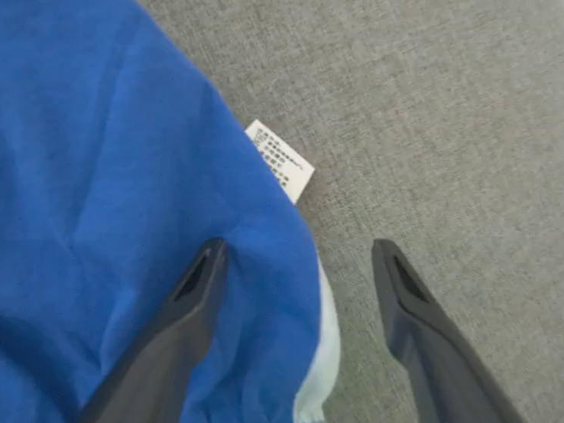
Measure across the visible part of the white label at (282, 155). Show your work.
Actual size: about 2.8 cm
Edges: (259, 121), (305, 188)
Apparent size = sqrt((305 - 259)^2 + (188 - 121)^2) = 81 px
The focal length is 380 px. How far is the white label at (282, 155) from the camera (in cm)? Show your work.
Depth = focal length * actual size / apparent size = 380 * 2.8 / 81 = 13.1 cm
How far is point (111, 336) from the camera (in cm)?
9.7
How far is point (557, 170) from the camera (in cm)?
17.1
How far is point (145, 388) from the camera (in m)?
0.065
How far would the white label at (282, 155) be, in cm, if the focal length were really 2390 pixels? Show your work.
Depth = focal length * actual size / apparent size = 2390 * 2.8 / 81 = 82.6 cm
